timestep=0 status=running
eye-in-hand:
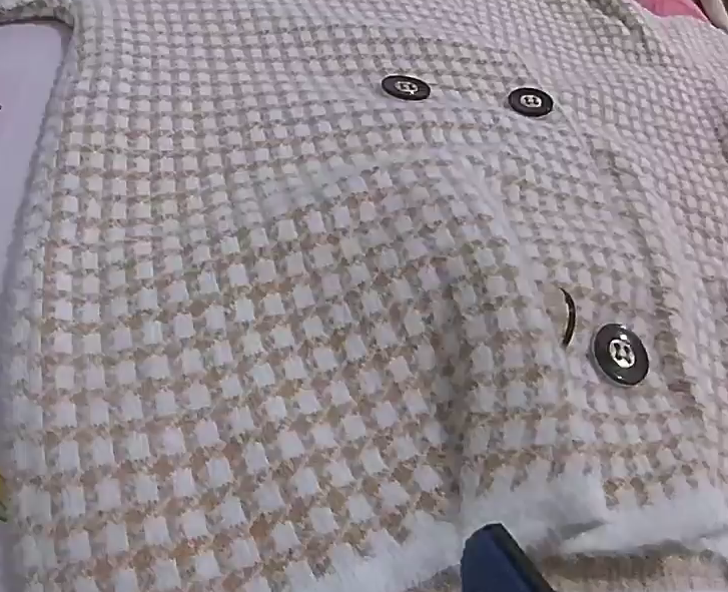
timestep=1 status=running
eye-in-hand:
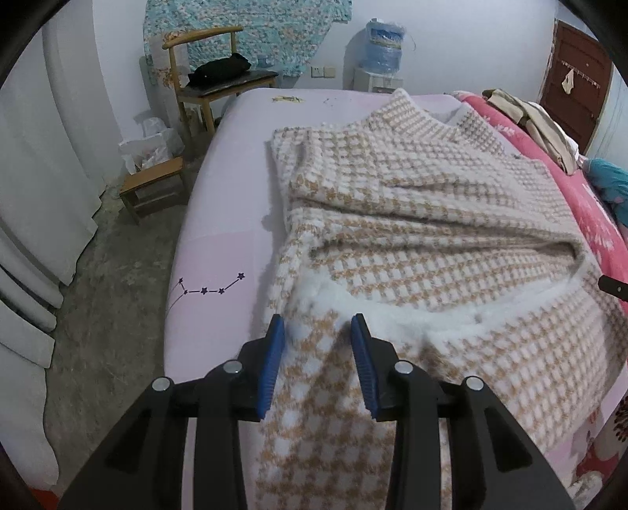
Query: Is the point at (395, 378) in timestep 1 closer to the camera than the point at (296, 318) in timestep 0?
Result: Yes.
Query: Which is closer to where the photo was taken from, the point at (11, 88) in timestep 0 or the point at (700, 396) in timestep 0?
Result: The point at (700, 396) in timestep 0.
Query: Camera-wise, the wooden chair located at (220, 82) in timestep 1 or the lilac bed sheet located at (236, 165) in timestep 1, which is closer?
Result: The lilac bed sheet.
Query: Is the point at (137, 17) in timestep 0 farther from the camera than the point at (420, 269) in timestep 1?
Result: Yes.
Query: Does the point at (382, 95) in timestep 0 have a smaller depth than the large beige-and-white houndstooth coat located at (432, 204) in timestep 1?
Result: No.
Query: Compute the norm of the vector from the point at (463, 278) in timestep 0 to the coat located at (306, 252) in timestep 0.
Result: About 5.8 cm.
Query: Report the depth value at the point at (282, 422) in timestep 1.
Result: About 9.4 cm.
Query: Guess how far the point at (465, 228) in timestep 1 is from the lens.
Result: About 16.0 cm.
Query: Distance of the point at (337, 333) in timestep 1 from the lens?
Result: About 11.0 cm.
